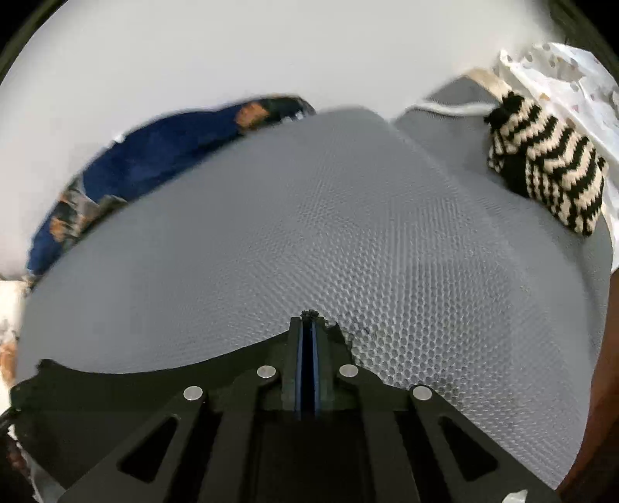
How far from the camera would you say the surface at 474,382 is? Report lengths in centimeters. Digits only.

11.7

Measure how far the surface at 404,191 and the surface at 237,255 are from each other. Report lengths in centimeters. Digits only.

17.7

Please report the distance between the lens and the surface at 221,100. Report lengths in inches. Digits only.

14.3

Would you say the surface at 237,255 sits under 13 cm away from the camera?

No.

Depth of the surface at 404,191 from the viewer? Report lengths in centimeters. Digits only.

22.0

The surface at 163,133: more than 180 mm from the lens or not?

Yes.

